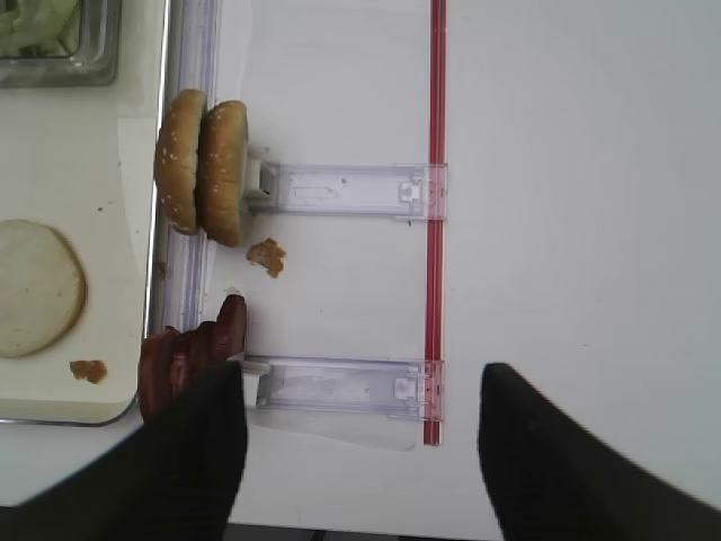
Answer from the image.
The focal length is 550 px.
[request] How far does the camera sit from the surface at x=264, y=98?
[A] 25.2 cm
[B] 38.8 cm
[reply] [B]
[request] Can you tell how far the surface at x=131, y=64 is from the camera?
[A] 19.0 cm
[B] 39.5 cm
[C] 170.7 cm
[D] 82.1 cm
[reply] [B]
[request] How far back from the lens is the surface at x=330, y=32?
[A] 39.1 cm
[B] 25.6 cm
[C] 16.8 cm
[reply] [A]
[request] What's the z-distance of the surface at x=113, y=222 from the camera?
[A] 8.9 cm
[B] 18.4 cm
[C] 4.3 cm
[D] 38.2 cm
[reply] [D]
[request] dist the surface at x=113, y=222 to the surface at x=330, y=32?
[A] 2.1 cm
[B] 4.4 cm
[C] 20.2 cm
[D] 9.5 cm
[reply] [C]
